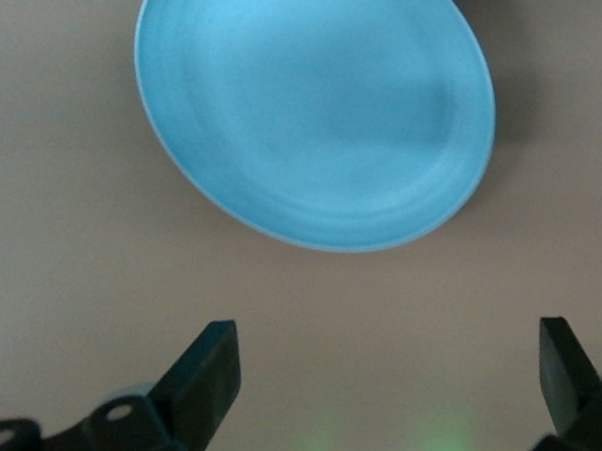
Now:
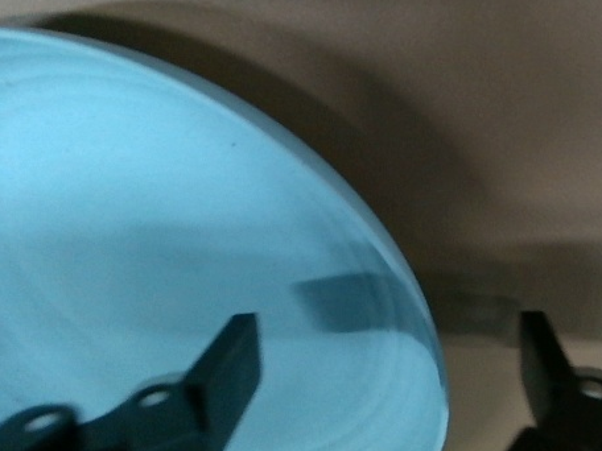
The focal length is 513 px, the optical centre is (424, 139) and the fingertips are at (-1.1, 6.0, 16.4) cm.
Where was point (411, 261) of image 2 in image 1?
[492, 75]
